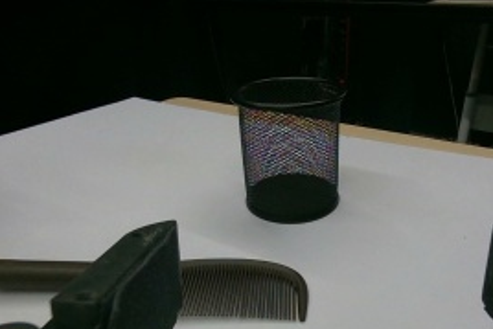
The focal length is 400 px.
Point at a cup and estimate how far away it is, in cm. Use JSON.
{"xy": [291, 162], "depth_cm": 30.0}
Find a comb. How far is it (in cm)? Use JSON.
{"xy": [212, 282], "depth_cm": 26.0}
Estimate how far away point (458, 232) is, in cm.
31.0
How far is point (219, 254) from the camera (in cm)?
29.4
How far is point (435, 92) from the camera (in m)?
1.76
